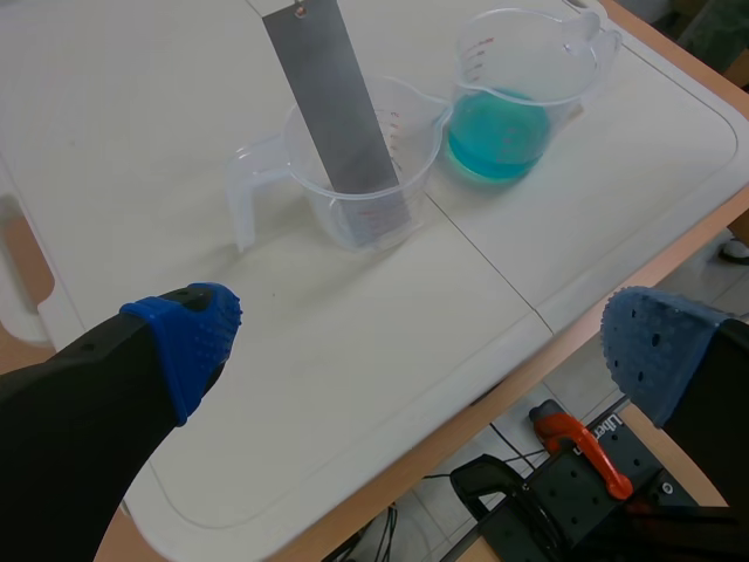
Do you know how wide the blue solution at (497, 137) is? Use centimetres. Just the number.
7

